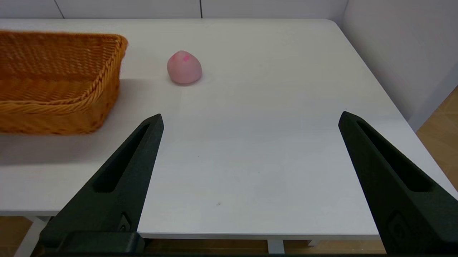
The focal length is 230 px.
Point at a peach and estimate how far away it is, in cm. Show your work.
Location: (184, 67)
Edges: (178, 51), (189, 84)
Size in the image = √((189 - 178)² + (84 - 51)²) = 35 px
Actual size ≈ 6.2 cm
Distance from the camera = focal length · actual size / size in the image = 230 · 6.2 / 35 = 40.7 cm
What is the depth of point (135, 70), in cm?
47.1
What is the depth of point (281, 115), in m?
0.375
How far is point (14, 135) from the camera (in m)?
0.348
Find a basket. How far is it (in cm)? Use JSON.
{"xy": [57, 82], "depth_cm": 43.0}
